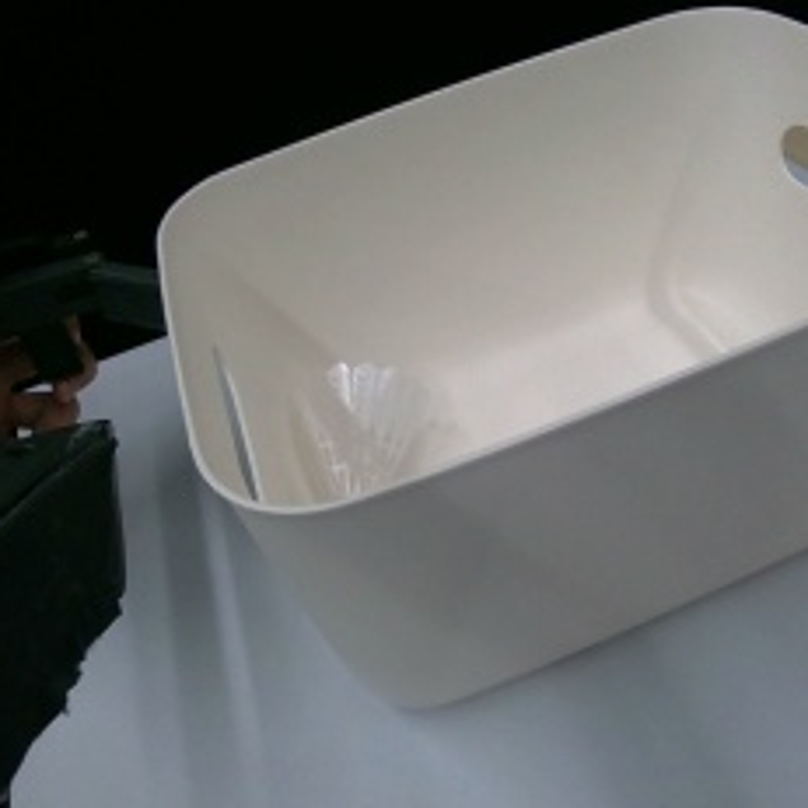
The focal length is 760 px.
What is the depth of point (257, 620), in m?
0.329
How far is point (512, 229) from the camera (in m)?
0.366
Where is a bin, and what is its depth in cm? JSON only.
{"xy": [655, 494], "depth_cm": 21.7}
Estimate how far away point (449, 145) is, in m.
0.330
